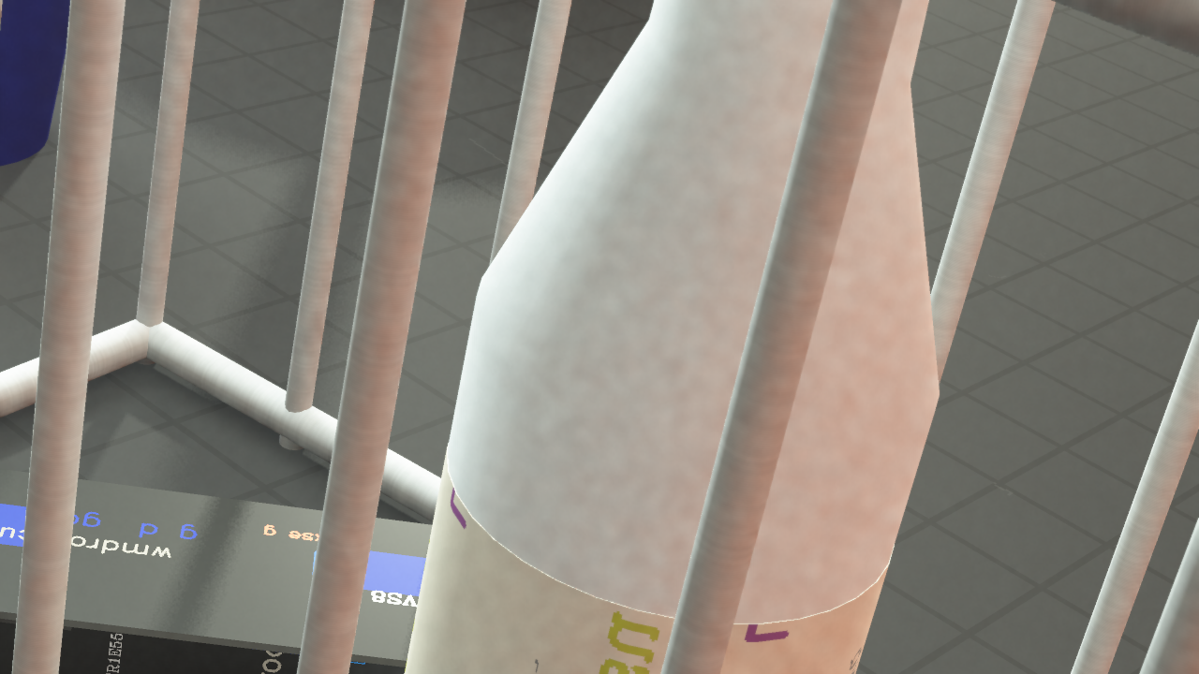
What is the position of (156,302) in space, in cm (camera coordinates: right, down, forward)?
(-10.1, -0.8, 51.5)

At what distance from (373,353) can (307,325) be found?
0.812 ft

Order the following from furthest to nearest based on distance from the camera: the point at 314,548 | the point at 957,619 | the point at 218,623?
the point at 957,619
the point at 314,548
the point at 218,623

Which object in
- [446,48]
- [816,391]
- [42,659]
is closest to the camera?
[446,48]

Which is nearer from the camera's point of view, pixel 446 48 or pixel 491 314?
pixel 446 48

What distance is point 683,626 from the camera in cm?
23.0

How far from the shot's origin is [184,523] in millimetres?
403

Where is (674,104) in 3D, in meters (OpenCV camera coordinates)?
(0.009, -0.027, 0.258)

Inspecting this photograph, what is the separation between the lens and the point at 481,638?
0.284 meters

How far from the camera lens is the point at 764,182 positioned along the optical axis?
255 millimetres

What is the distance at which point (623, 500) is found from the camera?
265 millimetres

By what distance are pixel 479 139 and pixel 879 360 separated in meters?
0.418

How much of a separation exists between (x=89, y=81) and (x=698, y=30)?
0.070 metres

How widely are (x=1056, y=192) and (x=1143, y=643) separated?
25.4 centimetres

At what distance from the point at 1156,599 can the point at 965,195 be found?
16.9 cm

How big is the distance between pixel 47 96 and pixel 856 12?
0.438 m

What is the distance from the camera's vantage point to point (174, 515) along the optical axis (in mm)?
405

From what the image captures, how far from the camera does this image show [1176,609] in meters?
0.197

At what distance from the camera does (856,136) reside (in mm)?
203

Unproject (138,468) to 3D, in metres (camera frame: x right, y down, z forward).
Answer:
(-0.099, 0.028, 0.484)

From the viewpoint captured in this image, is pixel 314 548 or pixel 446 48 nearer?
pixel 446 48

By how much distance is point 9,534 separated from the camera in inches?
15.35

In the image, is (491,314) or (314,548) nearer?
(491,314)
